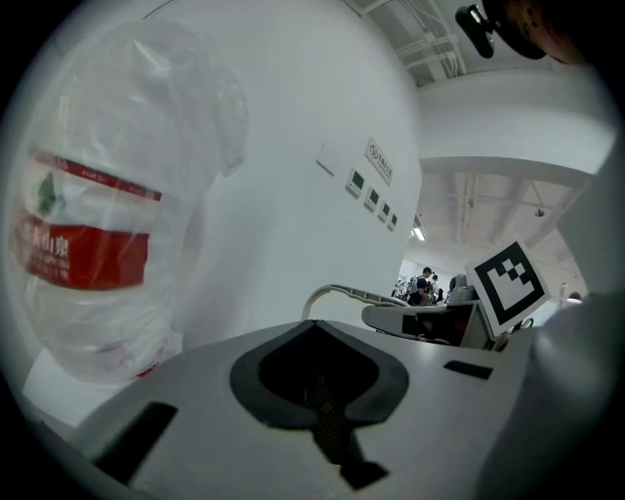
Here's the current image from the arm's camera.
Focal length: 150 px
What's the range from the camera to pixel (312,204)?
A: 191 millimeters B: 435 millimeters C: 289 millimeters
B
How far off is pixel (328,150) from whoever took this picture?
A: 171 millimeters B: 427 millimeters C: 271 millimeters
B
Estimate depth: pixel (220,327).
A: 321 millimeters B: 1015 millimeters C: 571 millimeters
A
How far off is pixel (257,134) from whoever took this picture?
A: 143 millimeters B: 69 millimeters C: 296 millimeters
C
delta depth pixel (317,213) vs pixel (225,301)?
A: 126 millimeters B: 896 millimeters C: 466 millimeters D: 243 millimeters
A
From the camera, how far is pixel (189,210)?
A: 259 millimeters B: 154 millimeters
B
